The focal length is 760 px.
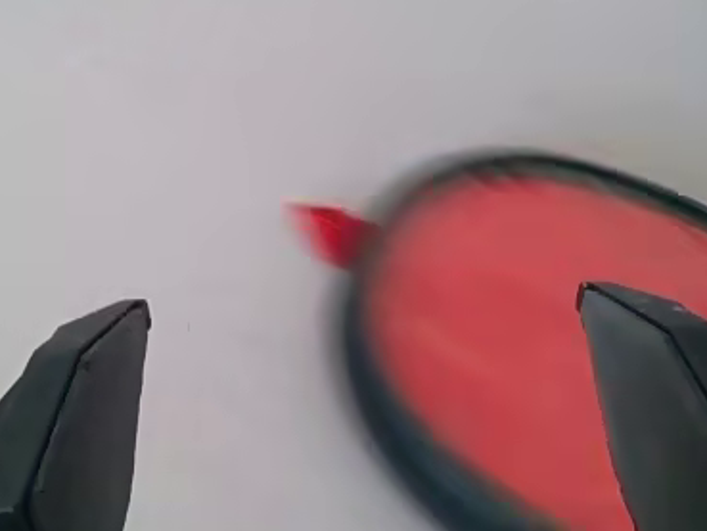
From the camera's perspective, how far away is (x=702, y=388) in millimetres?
90

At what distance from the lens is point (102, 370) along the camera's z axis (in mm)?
99

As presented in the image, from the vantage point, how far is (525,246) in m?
0.292

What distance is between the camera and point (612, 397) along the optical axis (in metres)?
0.113

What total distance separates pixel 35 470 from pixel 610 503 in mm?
181

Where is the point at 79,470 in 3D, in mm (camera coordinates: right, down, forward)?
(-33, 24, 88)

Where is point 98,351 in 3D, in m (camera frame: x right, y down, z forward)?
(-0.034, 0.011, 0.099)

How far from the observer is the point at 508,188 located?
308 mm

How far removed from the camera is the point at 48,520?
77 millimetres

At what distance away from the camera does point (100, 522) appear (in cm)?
9.2

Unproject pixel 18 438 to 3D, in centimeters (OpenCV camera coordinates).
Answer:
(-3.7, 1.9, 8.1)

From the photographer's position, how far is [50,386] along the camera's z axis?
90 millimetres

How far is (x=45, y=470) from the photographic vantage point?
7.8 centimetres
